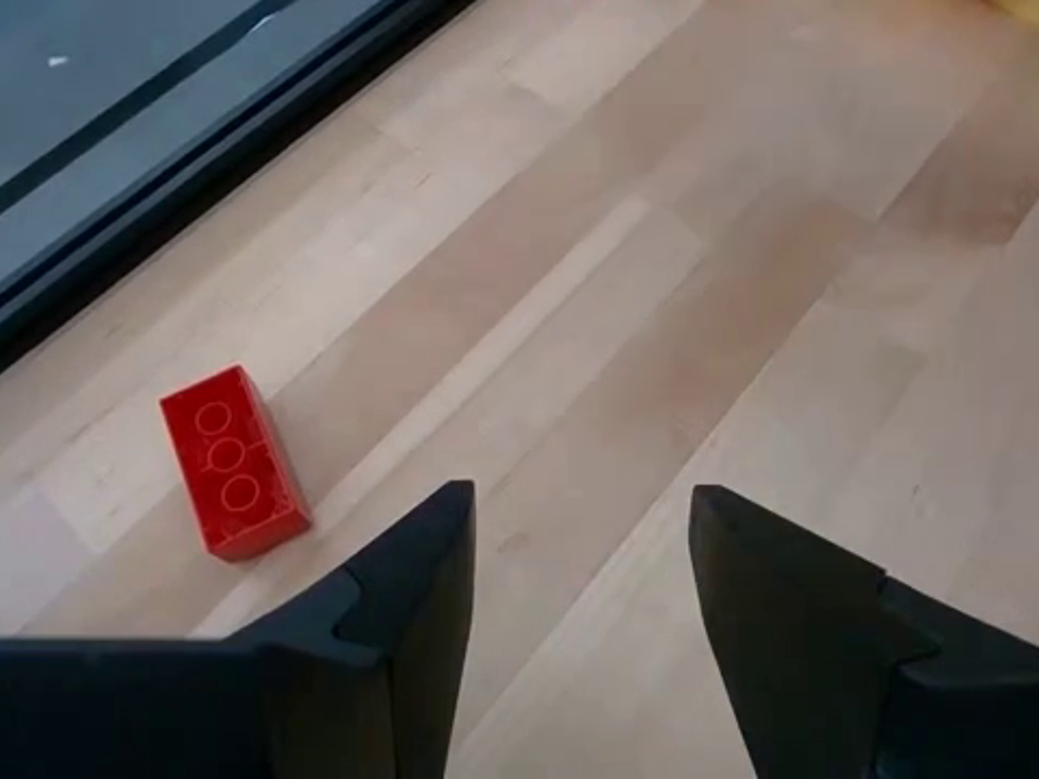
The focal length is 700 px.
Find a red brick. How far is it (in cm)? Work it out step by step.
Pixel: (234, 461)
Opposite edges: (196, 383), (266, 551)
Apparent size = sqrt((266 - 196)^2 + (551 - 383)^2) = 182 px
Physical size ≈ 6.7 cm
Distance = focal length * physical size / apparent size = 700 * 6.7 / 182 = 25.8 cm
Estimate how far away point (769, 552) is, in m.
0.079
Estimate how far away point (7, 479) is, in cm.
27.1
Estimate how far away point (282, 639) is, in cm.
6.0
